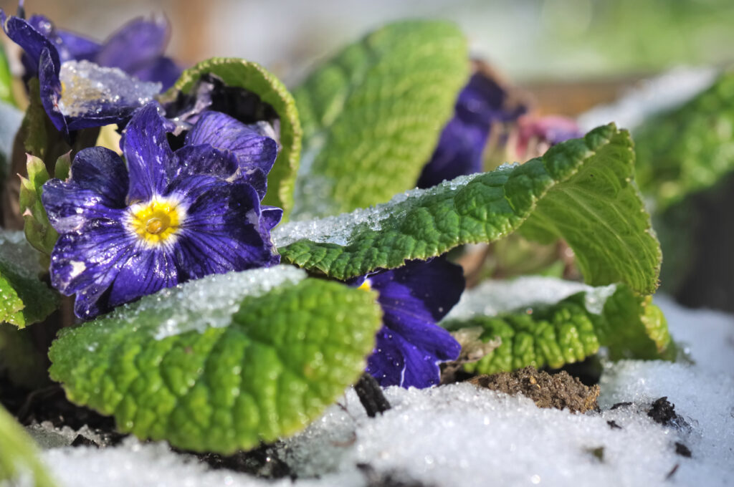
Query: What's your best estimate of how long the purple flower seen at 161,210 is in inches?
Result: 1.6
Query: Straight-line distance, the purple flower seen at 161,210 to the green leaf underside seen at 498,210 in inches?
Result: 2.2
